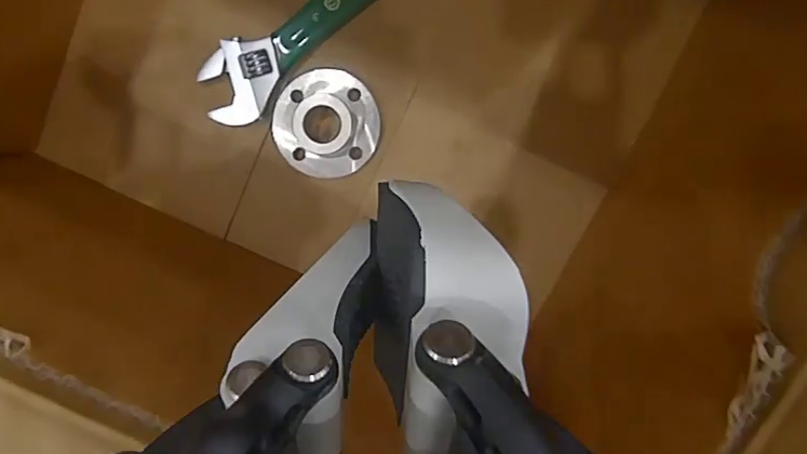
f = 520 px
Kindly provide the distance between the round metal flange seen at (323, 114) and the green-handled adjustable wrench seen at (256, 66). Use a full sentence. Going straight from the round metal flange seen at (323, 114) to the green-handled adjustable wrench seen at (256, 66) covers 4.1 centimetres.
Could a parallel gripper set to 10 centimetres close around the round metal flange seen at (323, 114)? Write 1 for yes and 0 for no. 1
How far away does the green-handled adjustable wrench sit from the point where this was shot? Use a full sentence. Looking through the camera, the green-handled adjustable wrench is about 26.1 centimetres away.
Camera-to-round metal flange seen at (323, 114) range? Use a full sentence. Seen from the camera, the round metal flange seen at (323, 114) lies at a depth of 26.9 centimetres.
